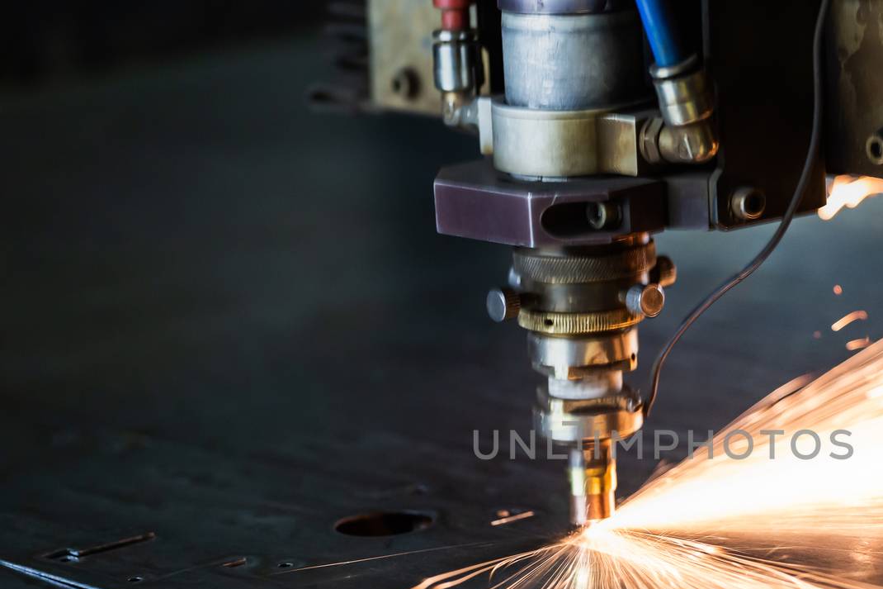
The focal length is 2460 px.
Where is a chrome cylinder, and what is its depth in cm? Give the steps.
Position in the image: (573, 59)
Edges: (505, 59), (644, 62)
Size in the image = √((644 - 505)² + (62 - 59)²) = 139 px
Physical size ≈ 5.5 cm
Distance from the camera = focal length × physical size / size in the image = 2460 × 5.5 / 139 = 97.3 cm
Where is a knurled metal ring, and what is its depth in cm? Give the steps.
Position in the image: (584, 266)
Edges: (514, 270), (655, 260)
Size in the image = √((655 - 514)² + (270 - 260)²) = 141 px
Physical size ≈ 5.8 cm
Distance from the camera = focal length × physical size / size in the image = 2460 × 5.8 / 141 = 101.2 cm
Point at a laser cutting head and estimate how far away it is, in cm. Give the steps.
Position in the image: (585, 350)
Edges: (585, 247), (585, 522)
Size in the image = 522 - 247 = 275 px
Physical size ≈ 11.4 cm
Distance from the camera = focal length × physical size / size in the image = 2460 × 11.4 / 275 = 102.0 cm
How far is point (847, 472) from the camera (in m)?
1.200
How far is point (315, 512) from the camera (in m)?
1.175
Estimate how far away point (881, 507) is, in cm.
114.1
